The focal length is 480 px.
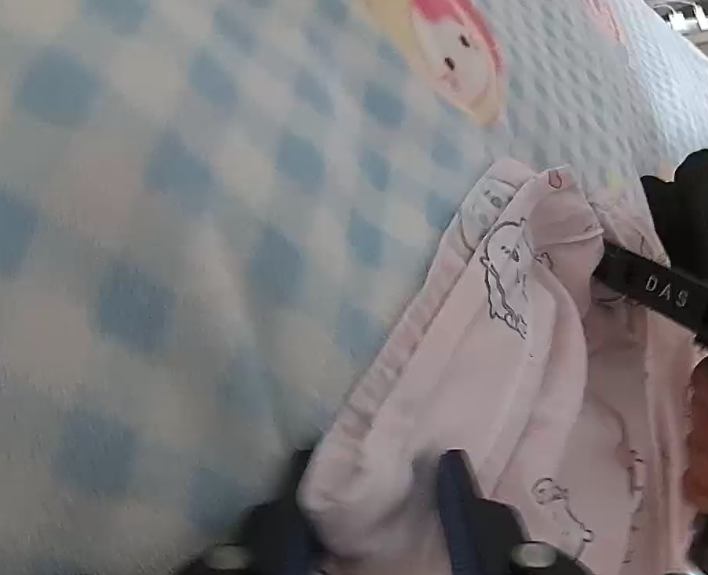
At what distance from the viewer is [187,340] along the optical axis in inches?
3.68

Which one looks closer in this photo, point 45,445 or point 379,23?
point 45,445

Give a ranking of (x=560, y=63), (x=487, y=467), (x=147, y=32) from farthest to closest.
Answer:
(x=560, y=63) > (x=487, y=467) > (x=147, y=32)

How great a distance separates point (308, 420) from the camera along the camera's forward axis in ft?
0.361

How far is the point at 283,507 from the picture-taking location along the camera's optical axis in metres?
0.092

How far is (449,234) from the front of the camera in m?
0.159

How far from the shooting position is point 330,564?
95 mm

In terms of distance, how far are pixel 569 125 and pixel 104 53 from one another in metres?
0.293

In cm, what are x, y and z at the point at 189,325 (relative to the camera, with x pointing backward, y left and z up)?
(-9.5, 3.3, -0.7)

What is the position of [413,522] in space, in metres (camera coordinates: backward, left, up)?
(-0.105, -0.014, -0.056)

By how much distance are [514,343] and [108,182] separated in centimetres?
12.5

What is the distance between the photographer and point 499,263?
16.2cm

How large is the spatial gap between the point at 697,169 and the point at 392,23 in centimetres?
41.3

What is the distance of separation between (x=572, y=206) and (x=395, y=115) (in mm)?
89

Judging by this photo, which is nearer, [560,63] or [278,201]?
[278,201]

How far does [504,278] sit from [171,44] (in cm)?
12.6

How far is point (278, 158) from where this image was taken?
116 mm

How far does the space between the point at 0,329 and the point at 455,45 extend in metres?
0.214

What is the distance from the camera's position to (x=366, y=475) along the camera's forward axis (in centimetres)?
9.9

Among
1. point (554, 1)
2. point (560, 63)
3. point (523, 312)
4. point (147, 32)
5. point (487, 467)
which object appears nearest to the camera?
point (147, 32)

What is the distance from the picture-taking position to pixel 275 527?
0.086 m

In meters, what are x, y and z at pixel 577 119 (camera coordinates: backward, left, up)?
(-0.312, -0.159, 0.126)

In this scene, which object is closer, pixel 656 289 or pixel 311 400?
pixel 311 400
